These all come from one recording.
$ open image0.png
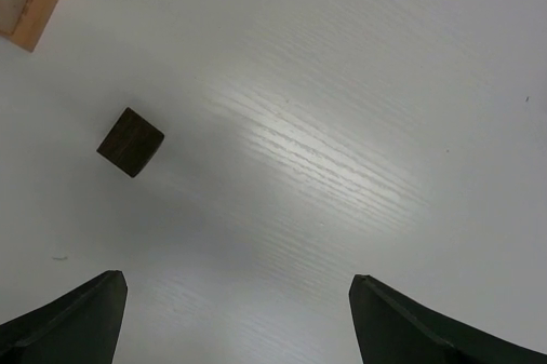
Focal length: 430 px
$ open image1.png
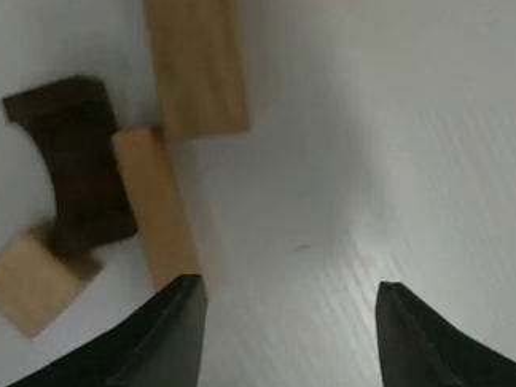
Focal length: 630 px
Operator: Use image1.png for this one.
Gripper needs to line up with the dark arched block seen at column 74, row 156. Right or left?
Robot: Left.
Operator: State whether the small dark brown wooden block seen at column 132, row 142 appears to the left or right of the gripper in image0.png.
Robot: Left.
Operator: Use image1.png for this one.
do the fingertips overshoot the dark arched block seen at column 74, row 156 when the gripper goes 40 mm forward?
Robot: No.
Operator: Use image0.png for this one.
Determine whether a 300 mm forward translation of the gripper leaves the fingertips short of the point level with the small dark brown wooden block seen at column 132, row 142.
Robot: No.
